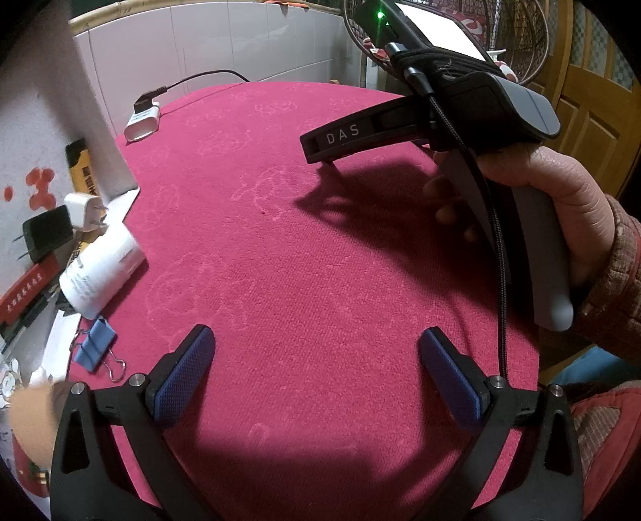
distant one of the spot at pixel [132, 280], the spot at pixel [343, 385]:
the spot at pixel [132, 280]
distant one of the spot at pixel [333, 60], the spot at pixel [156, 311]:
the spot at pixel [333, 60]
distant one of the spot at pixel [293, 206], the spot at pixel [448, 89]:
the spot at pixel [293, 206]
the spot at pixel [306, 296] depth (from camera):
5 inches
